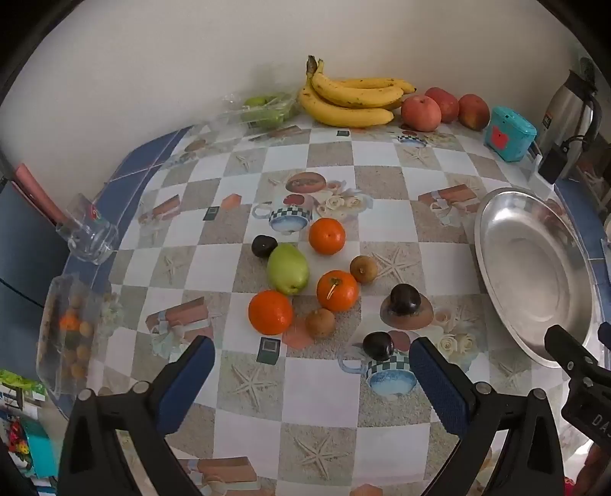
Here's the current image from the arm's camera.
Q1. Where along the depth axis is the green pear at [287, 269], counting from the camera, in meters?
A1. Approximately 0.209m.

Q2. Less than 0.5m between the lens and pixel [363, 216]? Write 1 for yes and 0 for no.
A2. 1

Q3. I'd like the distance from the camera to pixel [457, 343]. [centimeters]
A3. Approximately 18.6cm.

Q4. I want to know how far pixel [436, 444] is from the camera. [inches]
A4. Approximately 5.7in.

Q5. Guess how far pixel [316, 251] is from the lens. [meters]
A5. Pixel [316, 251] sits about 0.239m away.

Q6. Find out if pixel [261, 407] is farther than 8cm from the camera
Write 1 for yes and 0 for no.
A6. 1

